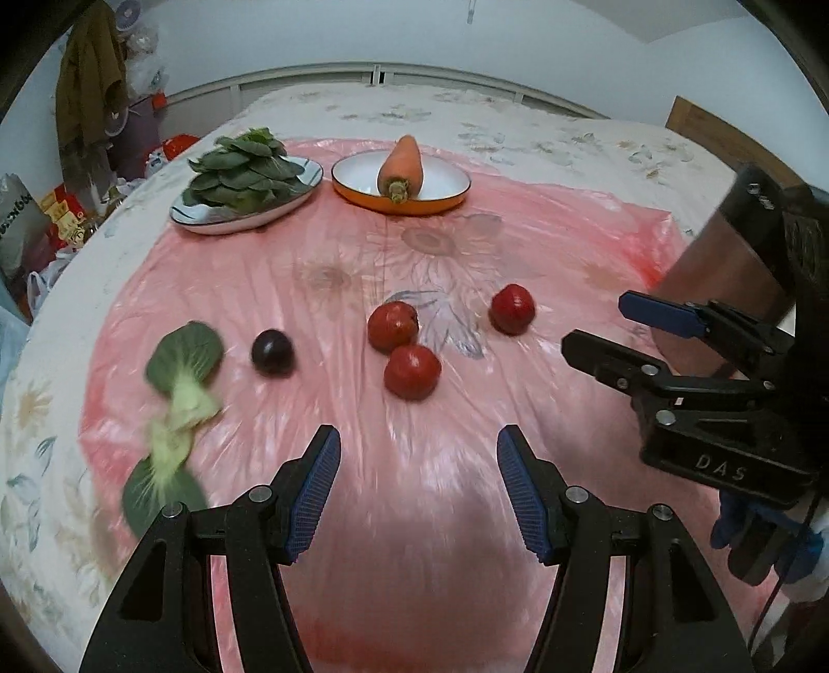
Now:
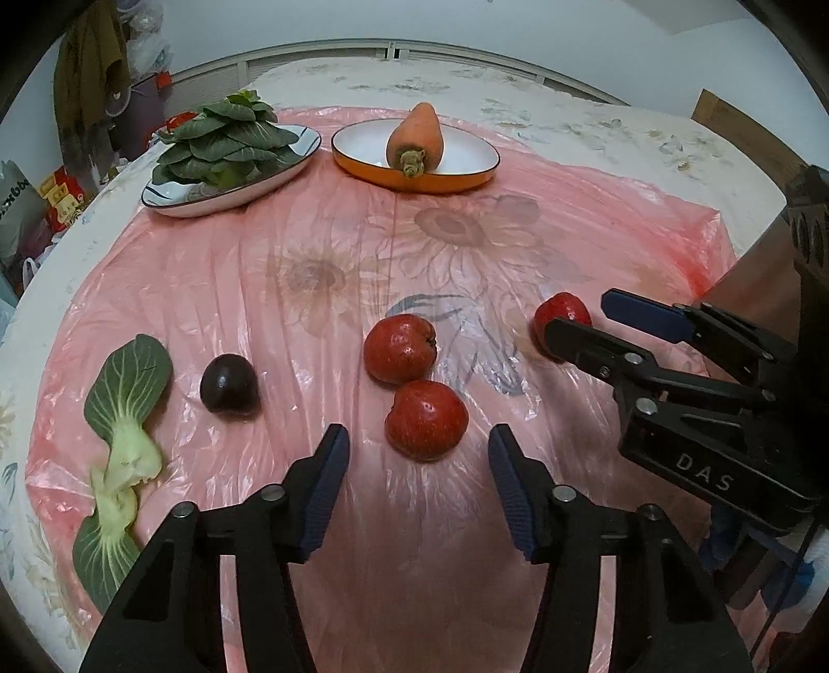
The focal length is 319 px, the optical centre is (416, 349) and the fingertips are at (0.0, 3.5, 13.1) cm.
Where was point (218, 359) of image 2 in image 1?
[264, 333]
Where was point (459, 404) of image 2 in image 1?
[434, 358]
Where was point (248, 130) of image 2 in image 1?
[267, 163]
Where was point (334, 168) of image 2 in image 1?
[335, 196]
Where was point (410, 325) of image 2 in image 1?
[399, 307]
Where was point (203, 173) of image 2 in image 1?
[228, 198]
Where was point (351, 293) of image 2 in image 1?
[356, 290]
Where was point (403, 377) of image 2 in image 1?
[395, 342]
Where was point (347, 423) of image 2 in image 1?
[357, 376]
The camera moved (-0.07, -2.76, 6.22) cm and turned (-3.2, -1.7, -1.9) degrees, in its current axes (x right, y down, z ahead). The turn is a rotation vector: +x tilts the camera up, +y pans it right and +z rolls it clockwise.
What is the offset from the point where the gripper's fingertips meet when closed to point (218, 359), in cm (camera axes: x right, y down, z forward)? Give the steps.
In image 1: (264, 333)
Lens distortion: too large to triangulate
Depth ≈ 11.7 cm
Right of the camera ≈ -8.4 cm
Down from the camera ≈ 0.4 cm
Offset = (right, down, depth) − fingertips = (-8.4, 0.4, 11.7) − (0.0, 3.5, 13.1) = (-8.4, -3.1, -1.4) cm
Would the fingertips close on that exact spot? no
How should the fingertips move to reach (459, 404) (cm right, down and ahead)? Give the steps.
In image 1: (434, 358)
Lens distortion: small
With the camera's turn undone = (434, 358) rotated by (3.2, 1.7, 1.9) degrees = (443, 341)
Shift in y = 341 − 404 = -63 px
Pixels from centre = 341 − 349 = -8 px
Depth = (focal length × move down − pixels from centre × move ahead) / shift = (319 × (-2.76) − (-8) × 6.22) / (-63) = (-880.44 − (-49.76)) / (-63) = -830.68 / (-63) = 13.2 cm
Right of the camera = (x − centre x) × depth / focal length = (459 − 416) × 13.2 / 319 = 1.8 cm
Down from the camera = (y − centre y) × depth / focal length = (404 − 349) × 13.2 / 319 = 2.3 cm
Offset = (right, down, depth) − fingertips = (1.8, 2.3, 13.2) − (0.0, 3.5, 13.1) = (1.8, -1.2, 0.1) cm
Would the fingertips close on that exact spot? maybe
